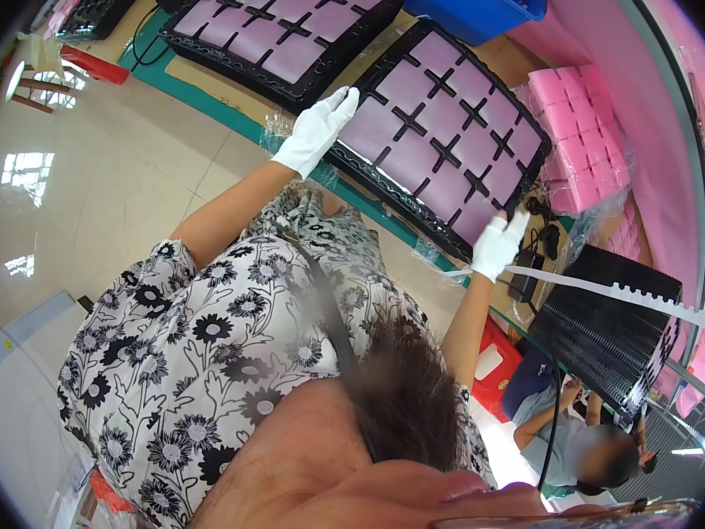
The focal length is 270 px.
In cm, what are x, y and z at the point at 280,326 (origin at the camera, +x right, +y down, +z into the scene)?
(-4.9, 4.2, 17.6)

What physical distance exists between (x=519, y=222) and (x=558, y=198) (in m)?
0.284

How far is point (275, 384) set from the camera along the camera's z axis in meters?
0.133

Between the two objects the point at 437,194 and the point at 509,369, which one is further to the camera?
the point at 509,369

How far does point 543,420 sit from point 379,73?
136.2 centimetres

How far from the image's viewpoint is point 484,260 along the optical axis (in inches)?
15.46

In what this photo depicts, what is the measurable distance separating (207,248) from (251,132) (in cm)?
29.3

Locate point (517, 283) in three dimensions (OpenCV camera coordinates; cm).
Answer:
(42.6, 4.9, 60.8)

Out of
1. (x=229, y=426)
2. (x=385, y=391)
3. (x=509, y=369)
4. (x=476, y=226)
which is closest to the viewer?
(x=229, y=426)

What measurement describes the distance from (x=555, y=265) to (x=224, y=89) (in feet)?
3.237

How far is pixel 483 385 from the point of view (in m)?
1.243

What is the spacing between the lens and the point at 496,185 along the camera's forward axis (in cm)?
44.8

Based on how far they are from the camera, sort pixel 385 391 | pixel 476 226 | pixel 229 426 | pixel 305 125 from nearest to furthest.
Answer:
1. pixel 229 426
2. pixel 385 391
3. pixel 305 125
4. pixel 476 226

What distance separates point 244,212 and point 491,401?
4.497 feet

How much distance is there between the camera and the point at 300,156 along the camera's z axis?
32.0 centimetres

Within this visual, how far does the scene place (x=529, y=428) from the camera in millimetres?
811

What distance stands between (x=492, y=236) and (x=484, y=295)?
96 mm

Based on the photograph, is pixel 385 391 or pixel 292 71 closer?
pixel 385 391

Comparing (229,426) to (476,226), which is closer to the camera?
(229,426)

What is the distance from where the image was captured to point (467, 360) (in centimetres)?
37.4

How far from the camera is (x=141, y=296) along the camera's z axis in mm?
163

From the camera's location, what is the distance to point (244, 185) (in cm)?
30.9

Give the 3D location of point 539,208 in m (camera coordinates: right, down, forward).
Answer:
(0.487, -0.150, 0.572)
